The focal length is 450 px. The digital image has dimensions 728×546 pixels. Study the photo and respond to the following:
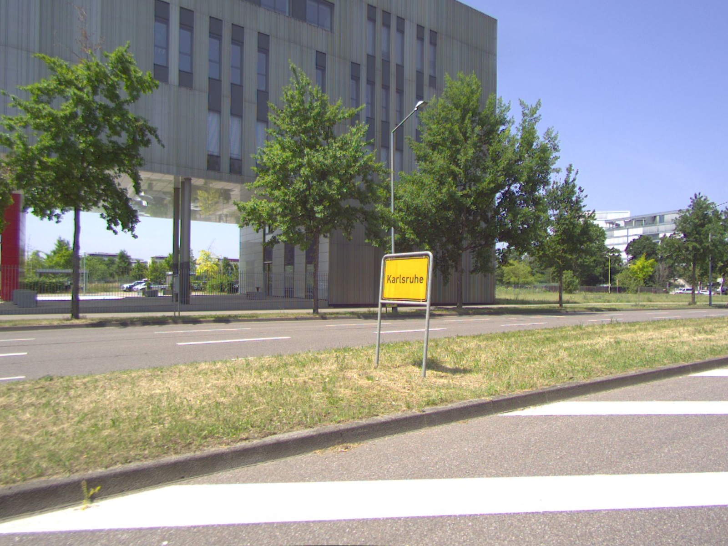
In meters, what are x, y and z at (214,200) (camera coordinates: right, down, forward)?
(-11.18, -5.18, 32.91)

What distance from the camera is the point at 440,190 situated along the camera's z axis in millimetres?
27864

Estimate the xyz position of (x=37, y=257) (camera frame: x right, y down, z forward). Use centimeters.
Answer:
(-4821, -214, 6334)

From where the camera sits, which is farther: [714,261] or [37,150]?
[714,261]

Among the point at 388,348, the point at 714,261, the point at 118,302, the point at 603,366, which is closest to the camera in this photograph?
the point at 603,366

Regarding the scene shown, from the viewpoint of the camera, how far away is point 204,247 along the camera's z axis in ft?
169

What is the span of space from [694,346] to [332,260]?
22403mm

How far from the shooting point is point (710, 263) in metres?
49.2

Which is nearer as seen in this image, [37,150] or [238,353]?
[238,353]

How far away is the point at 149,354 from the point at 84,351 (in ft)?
4.95

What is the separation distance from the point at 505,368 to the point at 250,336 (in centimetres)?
724

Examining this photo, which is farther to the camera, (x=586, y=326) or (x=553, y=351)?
(x=586, y=326)

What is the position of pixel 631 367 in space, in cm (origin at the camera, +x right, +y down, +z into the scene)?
(418, 142, 727)

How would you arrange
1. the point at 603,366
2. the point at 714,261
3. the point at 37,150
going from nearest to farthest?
the point at 603,366 < the point at 37,150 < the point at 714,261

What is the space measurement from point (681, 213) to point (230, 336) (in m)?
47.3

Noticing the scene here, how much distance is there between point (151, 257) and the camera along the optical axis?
65258 mm

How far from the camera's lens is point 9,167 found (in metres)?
15.0

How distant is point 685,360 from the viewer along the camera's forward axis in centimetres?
818

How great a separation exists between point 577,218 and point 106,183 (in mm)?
28406

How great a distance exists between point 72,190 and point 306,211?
10.2m

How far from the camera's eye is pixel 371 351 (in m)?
7.68

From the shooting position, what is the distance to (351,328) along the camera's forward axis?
14.2 m

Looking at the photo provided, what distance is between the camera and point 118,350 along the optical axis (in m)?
9.11
